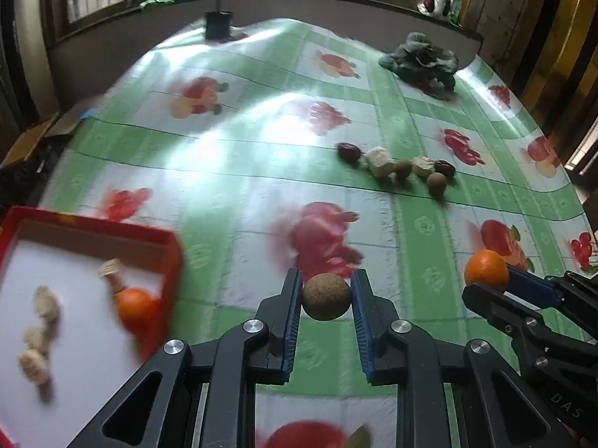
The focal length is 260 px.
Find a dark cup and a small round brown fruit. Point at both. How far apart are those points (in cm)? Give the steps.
Dark cup: pixel (218, 24), depth ≈ 38.0 cm
Small round brown fruit: pixel (326, 296), depth ≈ 10.7 cm
Gap across the image ≈ 45.4 cm
Depth gap = 38.0 - 10.7 = 27.3 cm
Total distance = √(gap across the image² + depth gap²) = √(45.4² + 27.3²) = 53.0 cm
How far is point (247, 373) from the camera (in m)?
0.06
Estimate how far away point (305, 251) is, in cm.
21.6
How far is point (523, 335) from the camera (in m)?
0.10
